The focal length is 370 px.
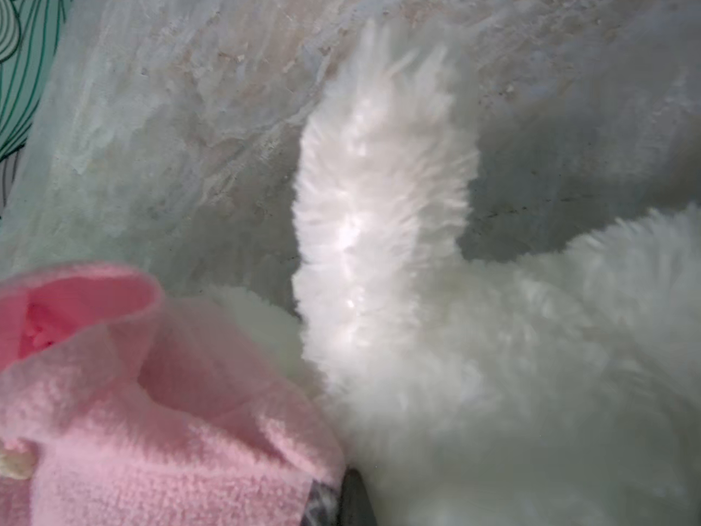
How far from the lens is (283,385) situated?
3.58 inches

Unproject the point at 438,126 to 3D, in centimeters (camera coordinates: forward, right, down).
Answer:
(7.1, 1.6, -2.4)

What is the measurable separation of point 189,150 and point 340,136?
266 millimetres

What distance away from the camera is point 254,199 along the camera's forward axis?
250 millimetres

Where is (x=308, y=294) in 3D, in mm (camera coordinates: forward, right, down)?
(94, -11, 8)

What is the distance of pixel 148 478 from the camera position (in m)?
0.086

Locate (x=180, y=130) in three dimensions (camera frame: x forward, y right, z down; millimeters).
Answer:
(310, -144, -105)

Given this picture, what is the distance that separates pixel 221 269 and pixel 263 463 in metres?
0.187

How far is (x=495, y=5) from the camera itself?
0.623 ft

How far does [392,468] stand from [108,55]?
0.498 meters

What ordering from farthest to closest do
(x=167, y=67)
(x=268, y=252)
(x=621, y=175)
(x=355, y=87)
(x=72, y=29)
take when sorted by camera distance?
(x=72, y=29) → (x=167, y=67) → (x=268, y=252) → (x=621, y=175) → (x=355, y=87)

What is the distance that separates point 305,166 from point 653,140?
0.469ft

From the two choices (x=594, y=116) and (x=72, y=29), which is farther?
(x=72, y=29)

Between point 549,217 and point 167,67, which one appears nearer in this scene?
point 549,217

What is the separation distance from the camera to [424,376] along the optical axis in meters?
0.090

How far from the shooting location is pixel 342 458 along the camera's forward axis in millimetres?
85

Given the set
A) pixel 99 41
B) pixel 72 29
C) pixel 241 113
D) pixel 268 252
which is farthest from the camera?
pixel 72 29

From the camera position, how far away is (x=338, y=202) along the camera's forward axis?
0.264ft

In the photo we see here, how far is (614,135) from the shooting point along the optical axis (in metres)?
0.154

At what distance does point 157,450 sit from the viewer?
3.24 inches

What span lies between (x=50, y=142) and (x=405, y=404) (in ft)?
1.823

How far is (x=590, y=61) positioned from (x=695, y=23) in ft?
0.110

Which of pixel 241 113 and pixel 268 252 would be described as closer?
pixel 268 252
